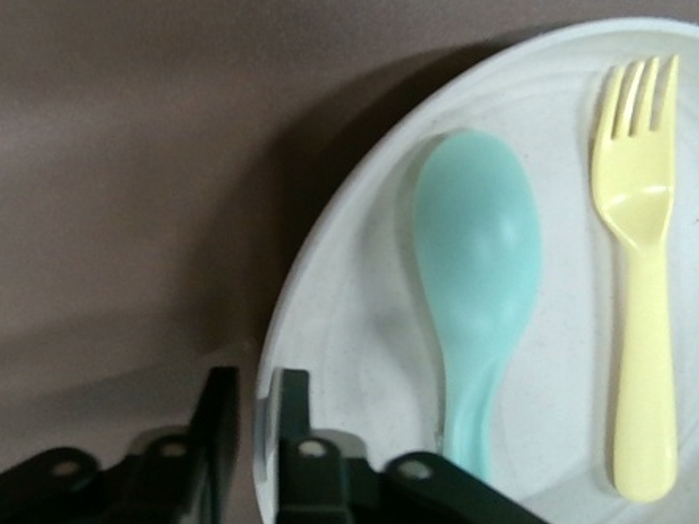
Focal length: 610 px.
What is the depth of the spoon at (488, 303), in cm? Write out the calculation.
True span ≈ 3.1 cm
Edges: (428, 312), (537, 296)
Apparent span = sqrt((537 - 428)^2 + (312 - 296)^2) = 110 px
Depth = focal length * true span / apparent span = 610 * 3.1 / 110 = 17.2 cm
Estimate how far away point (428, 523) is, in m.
0.100
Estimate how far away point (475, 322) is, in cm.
16.6
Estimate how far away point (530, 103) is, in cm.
17.2
